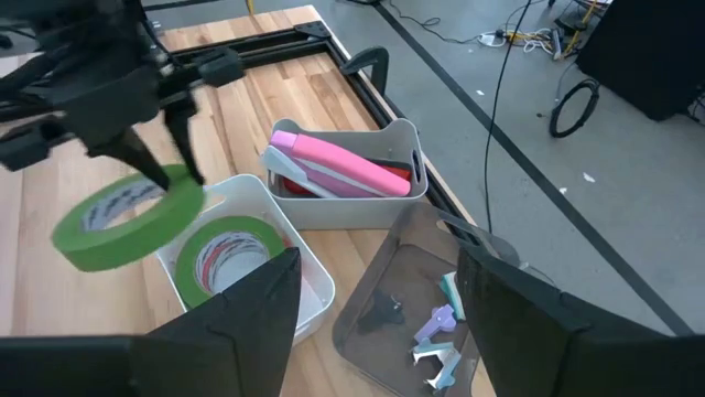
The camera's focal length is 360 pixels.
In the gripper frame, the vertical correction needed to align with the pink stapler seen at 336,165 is 2.1 inches down.
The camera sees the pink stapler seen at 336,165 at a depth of 16.5 inches.
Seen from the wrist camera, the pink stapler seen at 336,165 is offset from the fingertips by 1.1 inches to the left.
